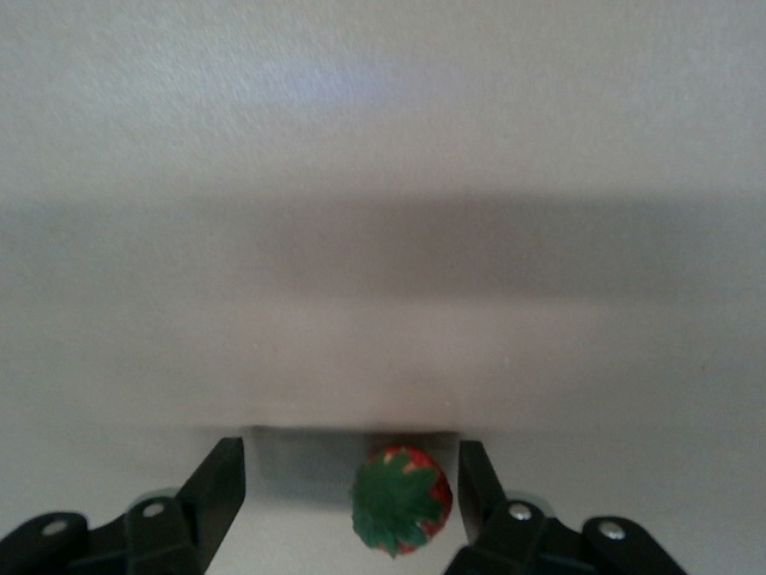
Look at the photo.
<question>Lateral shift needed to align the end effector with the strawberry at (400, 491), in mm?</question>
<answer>15 mm right to line up with the strawberry at (400, 491).</answer>
